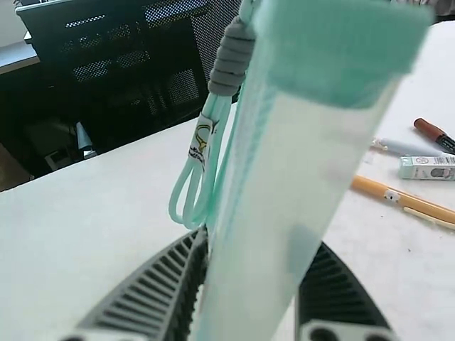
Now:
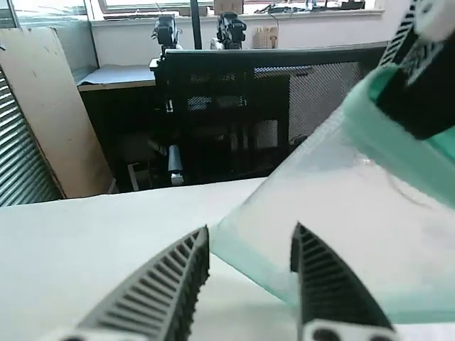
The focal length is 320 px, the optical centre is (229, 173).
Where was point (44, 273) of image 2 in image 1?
out of view
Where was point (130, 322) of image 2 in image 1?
on the gripper
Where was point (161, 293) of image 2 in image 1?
on the gripper
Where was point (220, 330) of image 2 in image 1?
hidden
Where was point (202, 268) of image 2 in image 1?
on the gripper
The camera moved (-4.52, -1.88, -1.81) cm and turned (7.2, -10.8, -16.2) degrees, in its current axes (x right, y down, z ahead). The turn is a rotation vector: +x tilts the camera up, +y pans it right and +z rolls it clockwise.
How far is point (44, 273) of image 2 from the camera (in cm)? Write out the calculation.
Match in image 1: out of view, so can't triangulate
Depth ≈ 37.2 cm
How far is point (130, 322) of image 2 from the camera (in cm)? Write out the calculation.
Match in image 1: it moves with the camera, so can't triangulate
Depth ≈ 8.1 cm
